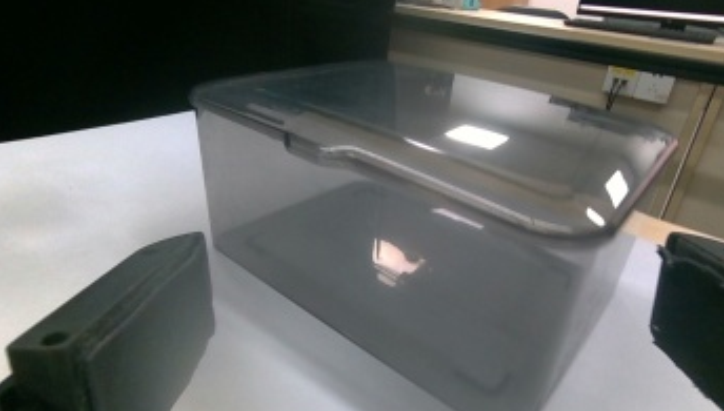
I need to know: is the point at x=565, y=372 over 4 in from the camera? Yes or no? yes
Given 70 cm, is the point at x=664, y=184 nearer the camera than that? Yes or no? no
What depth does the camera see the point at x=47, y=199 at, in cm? 36
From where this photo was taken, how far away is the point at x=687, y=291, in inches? 3
